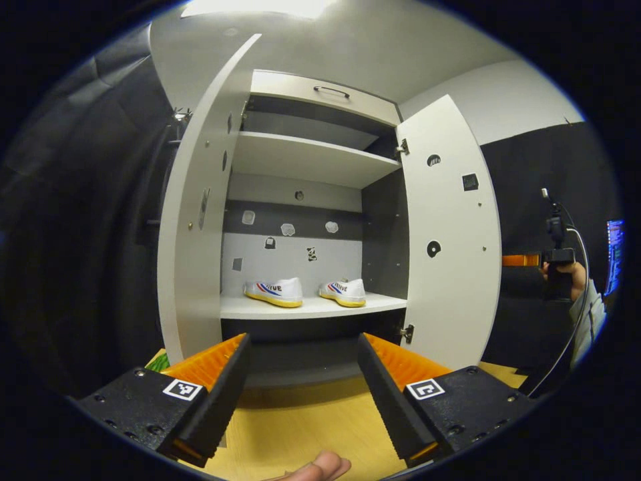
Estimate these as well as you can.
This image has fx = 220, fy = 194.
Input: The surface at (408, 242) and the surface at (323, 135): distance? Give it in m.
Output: Approx. 0.493 meters.
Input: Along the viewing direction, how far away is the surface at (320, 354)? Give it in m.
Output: Approx. 0.505 meters.
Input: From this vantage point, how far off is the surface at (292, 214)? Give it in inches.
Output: Approx. 26.1 inches.
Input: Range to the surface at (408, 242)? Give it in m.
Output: Approx. 0.520 meters.
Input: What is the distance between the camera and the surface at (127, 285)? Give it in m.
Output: Approx. 0.530 meters.
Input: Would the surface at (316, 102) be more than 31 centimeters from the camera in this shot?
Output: Yes.
